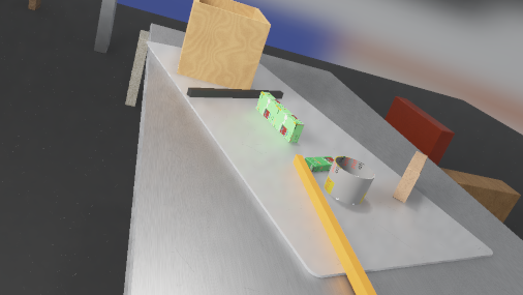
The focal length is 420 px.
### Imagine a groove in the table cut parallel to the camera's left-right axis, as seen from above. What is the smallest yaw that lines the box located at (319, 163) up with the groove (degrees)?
37

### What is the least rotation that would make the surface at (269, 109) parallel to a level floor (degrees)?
89

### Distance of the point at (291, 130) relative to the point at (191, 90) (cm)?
16.6

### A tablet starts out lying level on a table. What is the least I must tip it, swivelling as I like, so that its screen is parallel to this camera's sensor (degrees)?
67

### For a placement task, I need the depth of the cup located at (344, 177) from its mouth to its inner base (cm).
3.2

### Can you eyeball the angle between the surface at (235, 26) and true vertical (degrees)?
0

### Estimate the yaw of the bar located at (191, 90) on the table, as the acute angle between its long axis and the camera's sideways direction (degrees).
42

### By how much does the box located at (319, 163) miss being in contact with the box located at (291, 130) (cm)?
5.3

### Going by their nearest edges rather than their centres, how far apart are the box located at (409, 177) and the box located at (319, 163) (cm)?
7.7

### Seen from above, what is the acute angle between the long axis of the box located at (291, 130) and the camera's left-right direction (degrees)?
63

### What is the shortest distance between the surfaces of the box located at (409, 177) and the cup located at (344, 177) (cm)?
5.4

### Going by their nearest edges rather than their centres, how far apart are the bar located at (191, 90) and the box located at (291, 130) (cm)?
4.0

